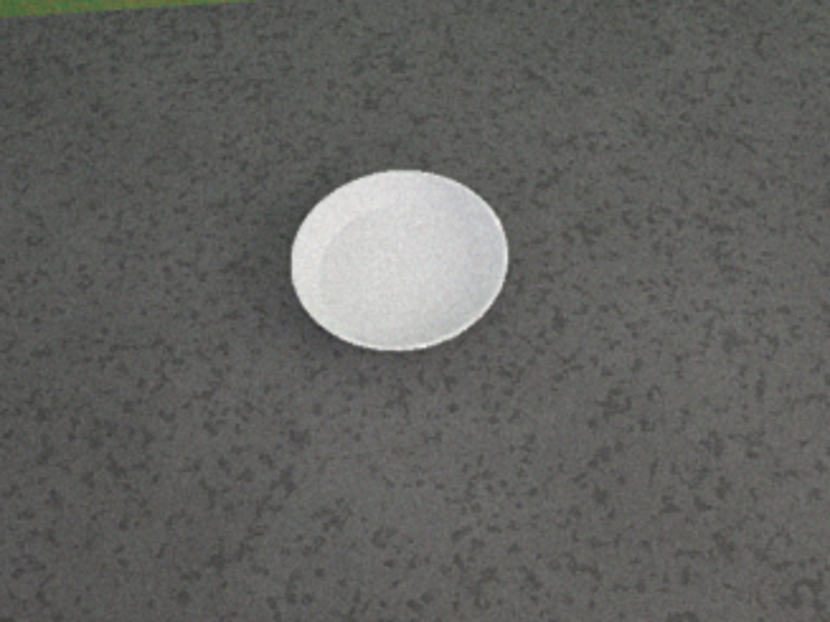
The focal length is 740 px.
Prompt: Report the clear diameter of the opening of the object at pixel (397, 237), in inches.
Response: 2.9

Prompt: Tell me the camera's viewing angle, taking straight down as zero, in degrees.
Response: 31

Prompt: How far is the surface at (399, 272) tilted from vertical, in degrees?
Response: 90

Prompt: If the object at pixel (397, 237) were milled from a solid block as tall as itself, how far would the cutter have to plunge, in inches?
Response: 0.4

